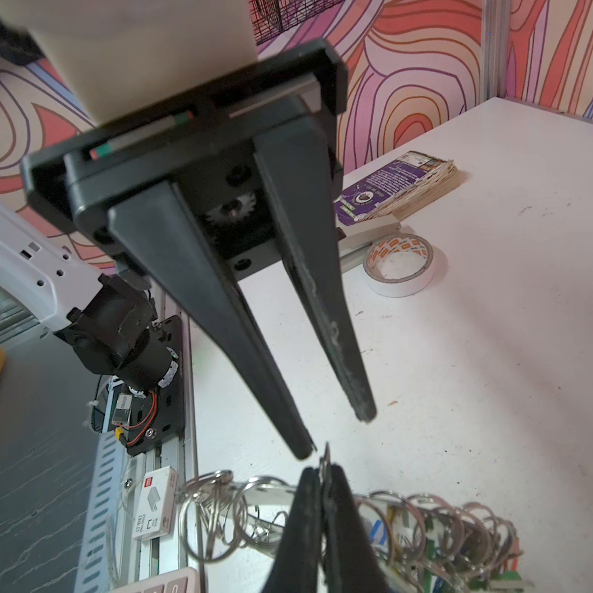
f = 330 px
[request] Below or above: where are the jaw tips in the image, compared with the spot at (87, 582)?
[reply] above
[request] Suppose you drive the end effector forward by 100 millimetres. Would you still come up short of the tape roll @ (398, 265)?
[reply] yep
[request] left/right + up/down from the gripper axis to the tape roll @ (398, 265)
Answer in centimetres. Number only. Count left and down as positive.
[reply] (-11.2, 7.6)
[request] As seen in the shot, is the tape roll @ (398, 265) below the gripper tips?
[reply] nope
